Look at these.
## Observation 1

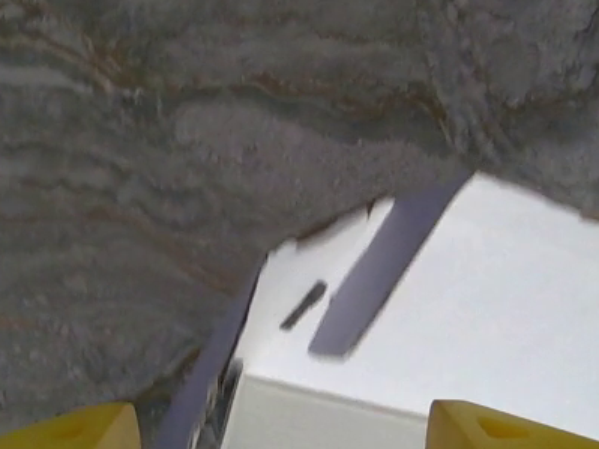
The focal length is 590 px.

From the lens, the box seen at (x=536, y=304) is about 20.1cm away.
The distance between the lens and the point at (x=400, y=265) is 13.3cm.
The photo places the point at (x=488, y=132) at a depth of 37.2cm.
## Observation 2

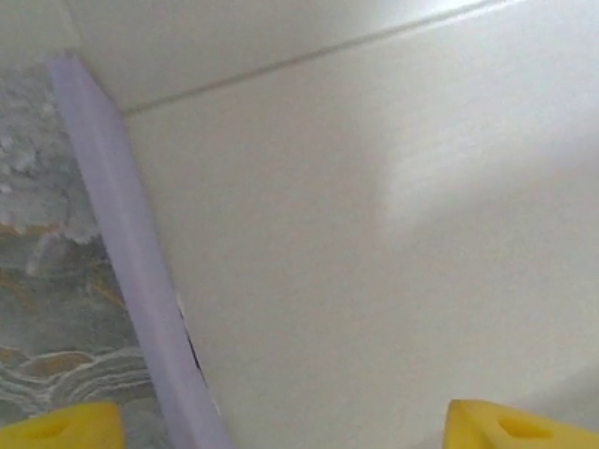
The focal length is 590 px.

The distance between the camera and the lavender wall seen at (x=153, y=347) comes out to 11.5cm.
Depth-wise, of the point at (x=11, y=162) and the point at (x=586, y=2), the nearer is the point at (x=11, y=162).
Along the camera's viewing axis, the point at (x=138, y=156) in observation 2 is 16.4cm out.
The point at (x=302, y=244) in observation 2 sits 16.5cm from the camera.
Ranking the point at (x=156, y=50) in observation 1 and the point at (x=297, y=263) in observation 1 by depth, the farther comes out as the point at (x=156, y=50) in observation 1.
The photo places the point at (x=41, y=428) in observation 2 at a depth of 7.9cm.
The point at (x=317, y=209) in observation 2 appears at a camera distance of 16.8cm.
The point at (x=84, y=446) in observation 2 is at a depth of 7.7cm.
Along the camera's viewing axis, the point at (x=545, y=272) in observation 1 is 18.0cm out.
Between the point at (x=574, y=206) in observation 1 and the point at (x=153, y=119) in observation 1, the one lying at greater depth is the point at (x=574, y=206) in observation 1.
